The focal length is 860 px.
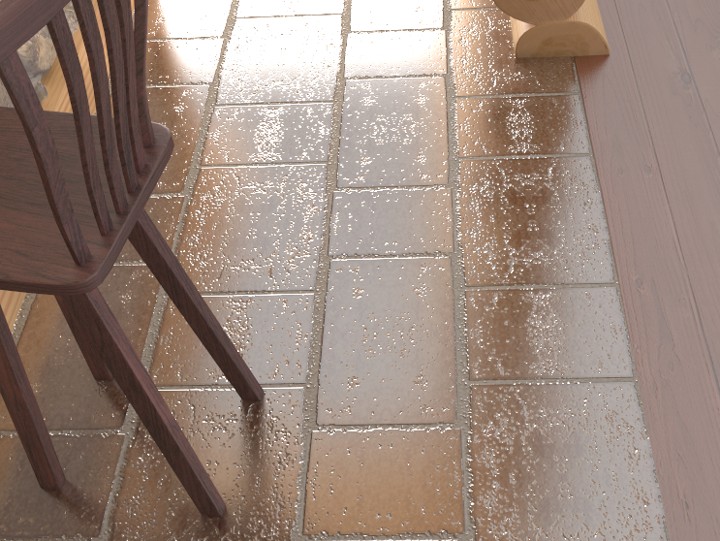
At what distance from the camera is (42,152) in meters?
1.11

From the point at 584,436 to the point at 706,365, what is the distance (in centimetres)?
38

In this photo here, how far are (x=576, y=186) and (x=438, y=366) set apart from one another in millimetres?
761

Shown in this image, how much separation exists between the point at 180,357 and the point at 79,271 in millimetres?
965

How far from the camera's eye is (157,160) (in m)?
1.49

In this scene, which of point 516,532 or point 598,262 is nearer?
point 516,532

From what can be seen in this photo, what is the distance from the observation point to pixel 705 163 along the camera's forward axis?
8.40 feet

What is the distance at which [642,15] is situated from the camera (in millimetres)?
3073

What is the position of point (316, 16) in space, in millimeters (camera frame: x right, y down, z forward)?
(-164, -956, 3233)

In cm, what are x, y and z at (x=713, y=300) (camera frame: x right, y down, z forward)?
(94, 8, 223)

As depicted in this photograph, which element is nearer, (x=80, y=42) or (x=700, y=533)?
(x=700, y=533)

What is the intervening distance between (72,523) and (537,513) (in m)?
1.05

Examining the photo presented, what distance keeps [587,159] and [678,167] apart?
0.89 ft

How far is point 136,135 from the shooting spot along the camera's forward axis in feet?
4.65

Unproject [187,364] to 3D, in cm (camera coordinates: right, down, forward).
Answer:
(-45, 24, 226)

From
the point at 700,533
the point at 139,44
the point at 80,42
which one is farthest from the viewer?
the point at 80,42

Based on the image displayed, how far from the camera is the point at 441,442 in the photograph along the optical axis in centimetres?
204

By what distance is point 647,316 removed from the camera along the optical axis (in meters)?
2.22

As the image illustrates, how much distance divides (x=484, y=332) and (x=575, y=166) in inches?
27.2

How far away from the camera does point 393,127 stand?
2.79m

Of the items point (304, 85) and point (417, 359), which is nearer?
point (417, 359)

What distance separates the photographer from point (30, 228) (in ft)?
4.62

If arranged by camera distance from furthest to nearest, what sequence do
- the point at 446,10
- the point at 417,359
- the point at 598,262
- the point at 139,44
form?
the point at 446,10
the point at 598,262
the point at 417,359
the point at 139,44
